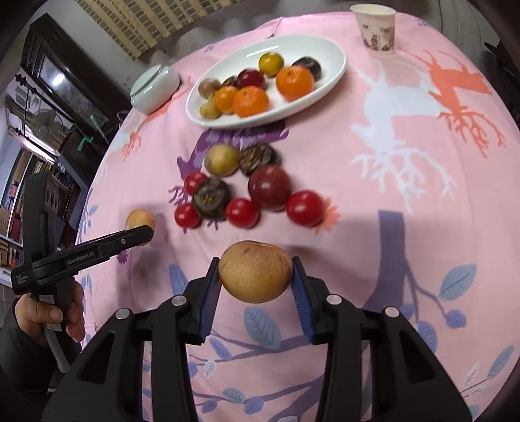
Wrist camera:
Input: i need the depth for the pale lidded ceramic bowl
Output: About 34.7 centimeters
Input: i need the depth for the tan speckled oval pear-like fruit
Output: About 9.4 centimeters
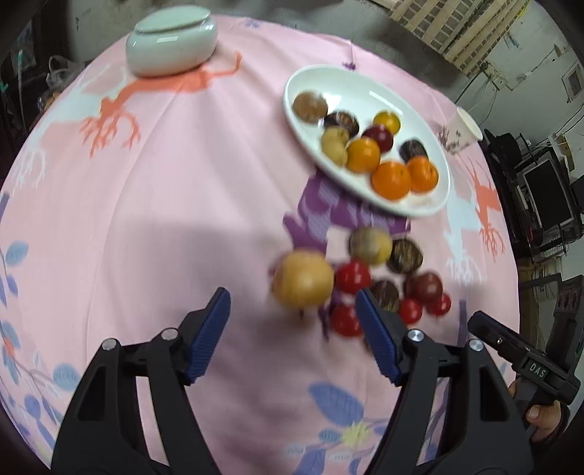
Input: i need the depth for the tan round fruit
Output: About 15.4 centimeters
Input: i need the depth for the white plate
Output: About 21.5 centimeters
